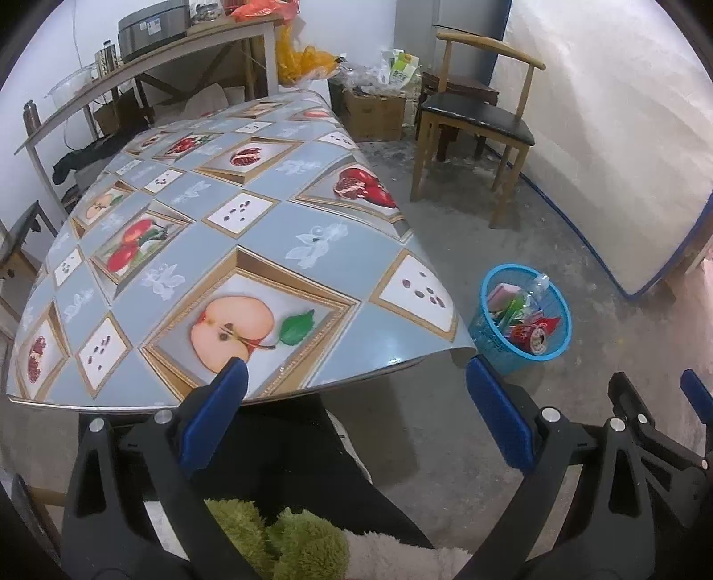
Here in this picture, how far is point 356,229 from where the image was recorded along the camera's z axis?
0.245 metres

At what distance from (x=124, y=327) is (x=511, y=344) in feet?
1.913

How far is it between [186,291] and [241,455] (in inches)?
5.61

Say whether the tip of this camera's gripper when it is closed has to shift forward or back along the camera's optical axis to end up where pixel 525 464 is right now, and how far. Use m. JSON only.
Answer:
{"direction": "back", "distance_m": 0.079}

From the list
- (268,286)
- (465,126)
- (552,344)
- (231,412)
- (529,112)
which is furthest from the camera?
(529,112)

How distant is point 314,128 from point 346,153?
0.121 metres

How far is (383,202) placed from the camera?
0.277 m

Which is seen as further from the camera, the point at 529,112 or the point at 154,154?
the point at 529,112

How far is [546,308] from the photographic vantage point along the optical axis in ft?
1.868

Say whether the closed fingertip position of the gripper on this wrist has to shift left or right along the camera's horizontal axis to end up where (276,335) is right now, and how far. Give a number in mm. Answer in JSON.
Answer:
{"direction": "left", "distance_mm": 57}

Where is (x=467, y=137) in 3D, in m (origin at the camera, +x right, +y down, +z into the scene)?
(0.732, -0.986, 1.544)

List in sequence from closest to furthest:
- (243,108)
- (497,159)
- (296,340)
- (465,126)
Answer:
(296,340) < (243,108) < (465,126) < (497,159)

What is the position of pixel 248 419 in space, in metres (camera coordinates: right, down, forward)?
(-0.078, 0.096, 0.166)

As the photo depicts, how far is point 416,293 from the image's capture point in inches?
7.89

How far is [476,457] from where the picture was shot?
20.12 inches

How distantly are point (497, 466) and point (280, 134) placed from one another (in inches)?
33.10

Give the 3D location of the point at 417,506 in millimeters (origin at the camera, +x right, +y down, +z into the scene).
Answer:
(132, 489, 448)

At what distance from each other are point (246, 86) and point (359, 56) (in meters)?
1.042

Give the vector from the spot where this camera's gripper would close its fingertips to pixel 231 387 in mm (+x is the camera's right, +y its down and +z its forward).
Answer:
(-47, 4, -41)

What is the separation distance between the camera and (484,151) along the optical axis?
4.723 ft

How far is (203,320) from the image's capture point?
0.189m

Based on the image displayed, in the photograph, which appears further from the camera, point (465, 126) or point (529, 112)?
point (529, 112)

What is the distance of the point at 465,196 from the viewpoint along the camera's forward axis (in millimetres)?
1115

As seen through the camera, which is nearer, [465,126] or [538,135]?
[465,126]

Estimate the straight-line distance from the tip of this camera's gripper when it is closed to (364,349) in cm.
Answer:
4.4

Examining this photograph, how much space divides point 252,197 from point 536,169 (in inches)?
59.33

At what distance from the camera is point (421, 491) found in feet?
1.539
